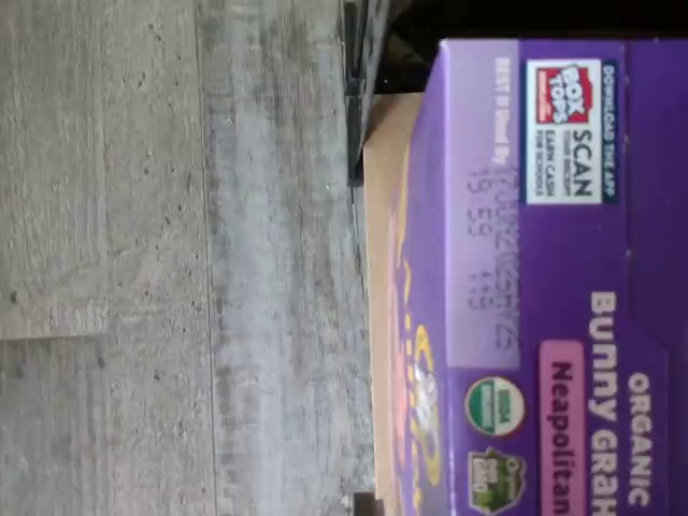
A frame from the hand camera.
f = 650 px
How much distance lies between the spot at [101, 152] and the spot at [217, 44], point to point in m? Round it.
0.09
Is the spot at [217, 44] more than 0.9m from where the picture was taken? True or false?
False.
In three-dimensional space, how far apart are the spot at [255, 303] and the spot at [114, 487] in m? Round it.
0.13
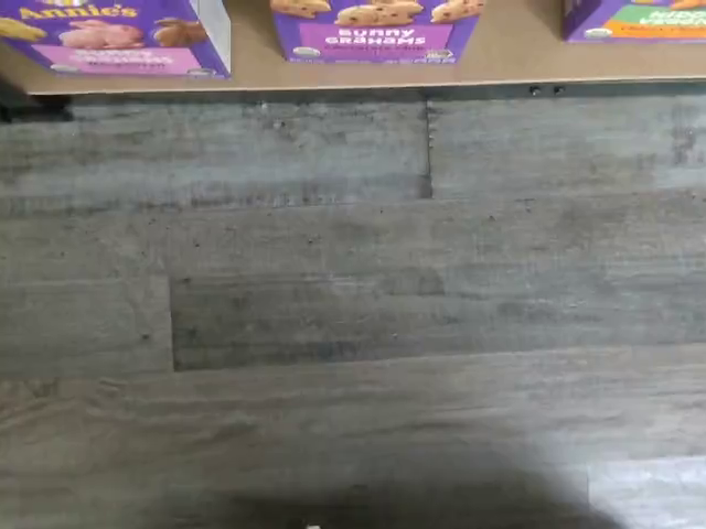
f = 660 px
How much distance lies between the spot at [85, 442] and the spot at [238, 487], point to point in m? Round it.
0.14
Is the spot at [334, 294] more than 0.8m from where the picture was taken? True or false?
False.
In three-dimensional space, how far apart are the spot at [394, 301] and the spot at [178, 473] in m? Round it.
0.25
